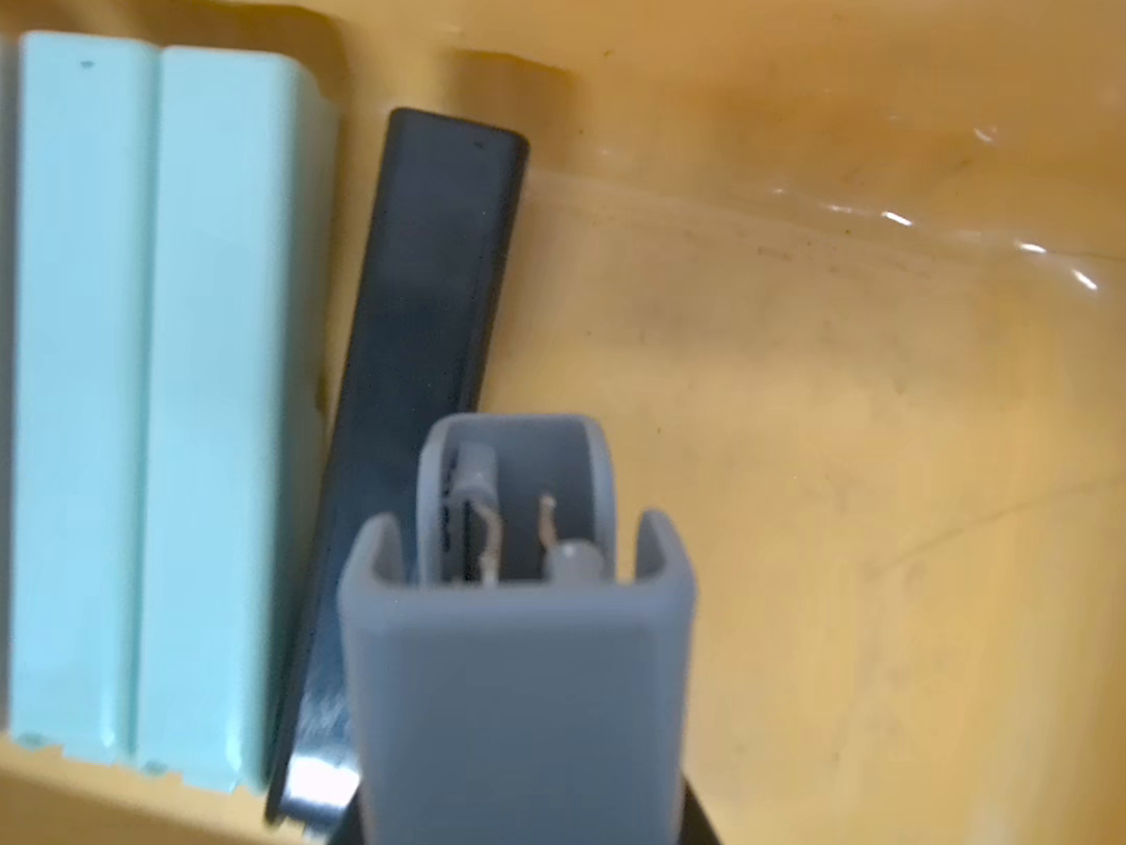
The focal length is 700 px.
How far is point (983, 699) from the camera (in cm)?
16.7
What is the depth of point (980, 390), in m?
0.16
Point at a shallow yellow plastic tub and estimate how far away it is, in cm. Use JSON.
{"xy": [1039, 246], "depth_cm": 15.2}
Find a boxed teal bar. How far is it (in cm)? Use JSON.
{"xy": [244, 112], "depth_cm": 12.6}
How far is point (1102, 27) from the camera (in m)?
0.10
